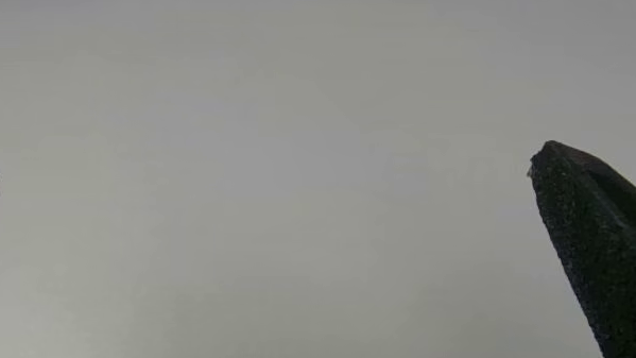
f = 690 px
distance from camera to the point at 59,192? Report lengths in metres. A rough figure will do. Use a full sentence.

Seen from the camera, the point at 59,192 lies at a depth of 0.28 m.

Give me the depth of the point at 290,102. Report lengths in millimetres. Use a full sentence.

From where the picture was taken, the point at 290,102 is about 340 mm away.

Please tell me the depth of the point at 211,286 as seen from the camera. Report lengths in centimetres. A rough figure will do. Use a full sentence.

Seen from the camera, the point at 211,286 lies at a depth of 26 cm.

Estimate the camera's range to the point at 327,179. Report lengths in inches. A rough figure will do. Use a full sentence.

The distance from the camera to the point at 327,179 is 12 in.

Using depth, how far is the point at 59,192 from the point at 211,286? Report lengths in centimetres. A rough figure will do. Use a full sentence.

A straight line from the point at 59,192 to the point at 211,286 would be 8 cm long.

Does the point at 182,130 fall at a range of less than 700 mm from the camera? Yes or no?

yes

